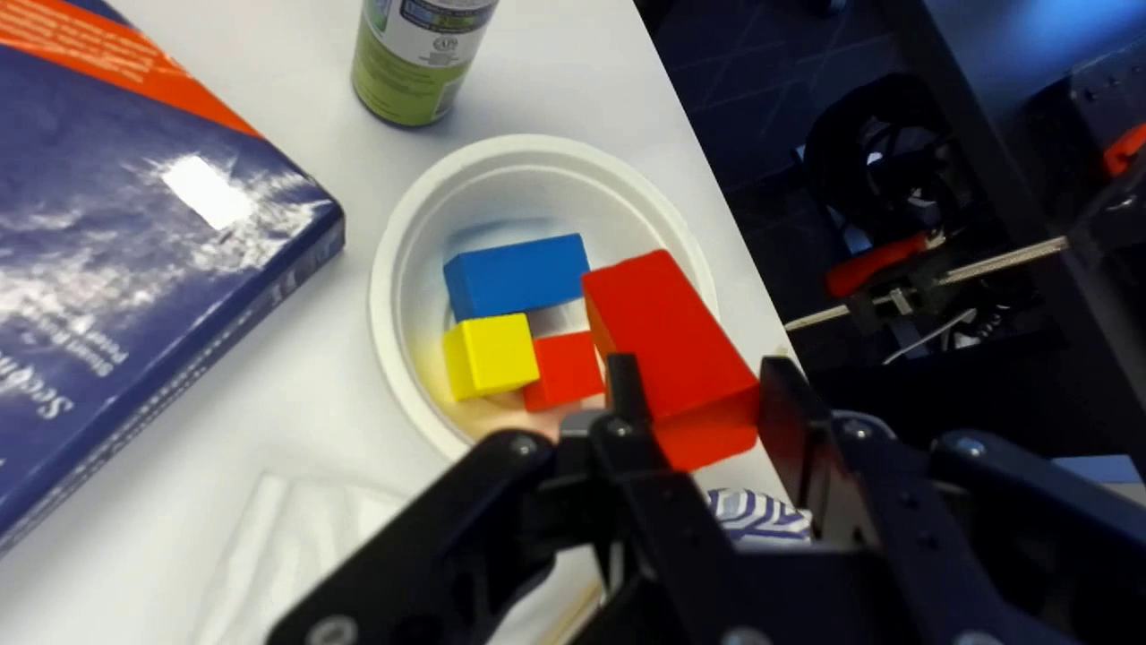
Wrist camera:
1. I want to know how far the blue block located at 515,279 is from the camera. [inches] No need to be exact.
11 inches
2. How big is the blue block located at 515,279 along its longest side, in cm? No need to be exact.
6 centimeters
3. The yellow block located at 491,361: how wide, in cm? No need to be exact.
4 centimeters
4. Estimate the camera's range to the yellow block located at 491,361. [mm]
266 millimeters
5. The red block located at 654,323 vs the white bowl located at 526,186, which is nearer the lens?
the red block
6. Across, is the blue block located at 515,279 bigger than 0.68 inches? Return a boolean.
true
